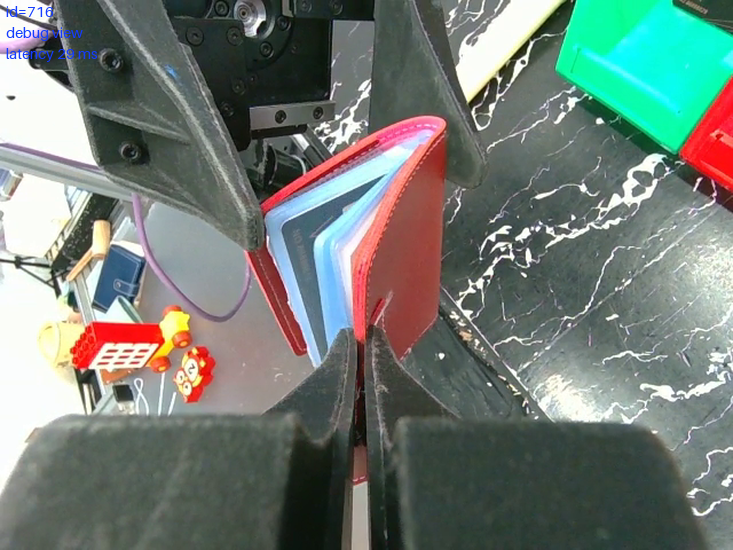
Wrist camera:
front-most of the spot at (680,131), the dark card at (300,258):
The dark card at (300,258)
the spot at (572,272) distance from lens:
37 cm
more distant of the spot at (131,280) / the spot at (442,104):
The spot at (131,280)
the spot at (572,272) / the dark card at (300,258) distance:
30 cm
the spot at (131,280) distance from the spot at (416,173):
72 cm
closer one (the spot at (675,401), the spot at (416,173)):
The spot at (416,173)
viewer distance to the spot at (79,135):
68 cm
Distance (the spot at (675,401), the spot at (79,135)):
81 cm
